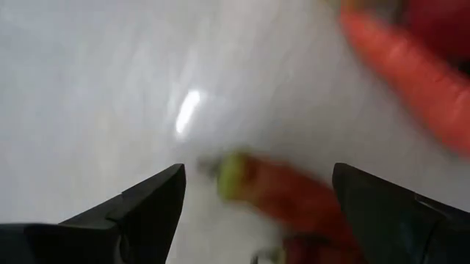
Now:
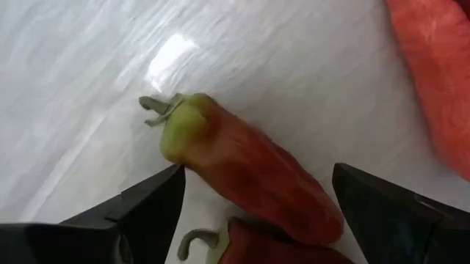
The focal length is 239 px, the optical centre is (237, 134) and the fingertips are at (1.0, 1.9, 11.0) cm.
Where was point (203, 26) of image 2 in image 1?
[213, 79]
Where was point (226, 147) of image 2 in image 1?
[266, 181]
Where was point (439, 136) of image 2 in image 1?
[434, 128]
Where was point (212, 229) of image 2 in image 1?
[269, 246]
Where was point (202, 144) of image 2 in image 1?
[247, 184]
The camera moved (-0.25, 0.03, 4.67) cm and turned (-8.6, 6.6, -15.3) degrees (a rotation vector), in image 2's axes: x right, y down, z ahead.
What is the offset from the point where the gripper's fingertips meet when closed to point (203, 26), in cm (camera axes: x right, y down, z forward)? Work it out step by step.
Same point in image 1: (213, 79)
Lens distortion: small
Without the rotation = (213, 79) rotated by (8.6, -6.6, 15.3) degrees = (205, 30)
Shift in y = 30 - 26 = 4 px, too small to triangulate
Estimated depth ~ 12.8 cm
Right of the camera = (x - centre x) * depth / focal length = (203 - 237) * 12.8 / 239 = -1.8 cm
Down from the camera = (y - centre y) * depth / focal length = (26 - 134) * 12.8 / 239 = -5.8 cm
From the fingertips = (right, down, depth) - fingertips = (-1.8, -5.8, 12.8) - (1.0, 1.9, 11.0) = (-2.8, -7.7, 1.8) cm
Would the fingertips close on that exact spot? no
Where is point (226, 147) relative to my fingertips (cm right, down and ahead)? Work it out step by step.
Same point in image 1: (266, 181)
Lens distortion: small
Without the rotation = (266, 181) rotated by (8.6, -6.6, 15.3) degrees = (230, 147)
Shift in x = 230 - 226 = 4 px, too small to triangulate
Estimated depth ~ 11.0 cm
Right of the camera = (x - centre x) * depth / focal length = (226 - 237) * 11.0 / 239 = -0.5 cm
Down from the camera = (y - centre y) * depth / focal length = (147 - 134) * 11.0 / 239 = 0.6 cm
From the fingertips = (right, down, depth) - fingertips = (-0.5, 0.6, 11.0) - (1.0, 1.9, 11.0) = (-1.5, -1.3, 0.0) cm
Would the fingertips close on that exact spot? maybe
